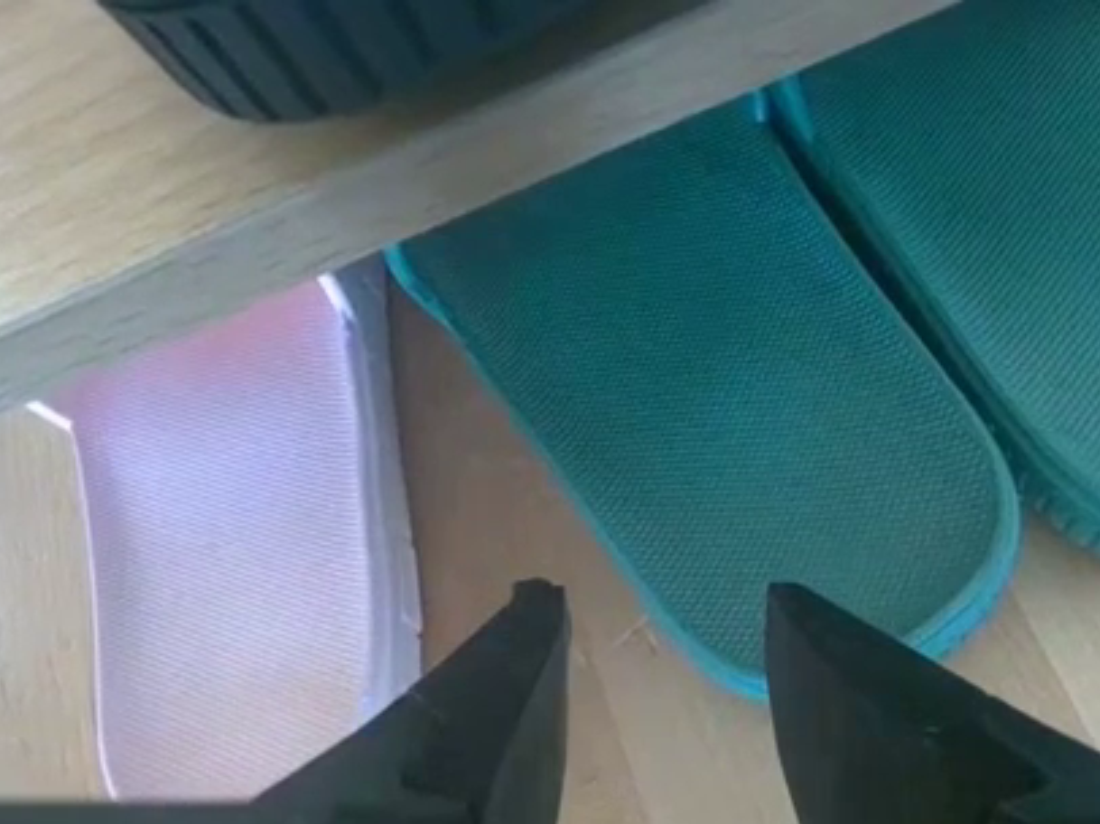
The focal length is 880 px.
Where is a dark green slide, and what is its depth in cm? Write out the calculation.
Position in the image: (659, 302)
Endpoints: (584, 511), (887, 301)
Span in the image = √((887 - 584)² + (511 - 301)²) = 369 px
Physical span ≈ 8.4 cm
Depth = focal length × physical span / span in the image = 880 × 8.4 / 369 = 20.0 cm
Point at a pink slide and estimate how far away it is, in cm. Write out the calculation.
Position in the image: (231, 429)
Endpoints: (92, 571), (404, 516)
Span in the image = √((404 - 92)² + (571 - 516)²) = 317 px
Physical span ≈ 8.6 cm
Depth = focal length × physical span / span in the image = 880 × 8.6 / 317 = 23.9 cm
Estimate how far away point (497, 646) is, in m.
0.085
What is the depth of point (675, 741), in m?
0.207
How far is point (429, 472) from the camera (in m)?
0.251
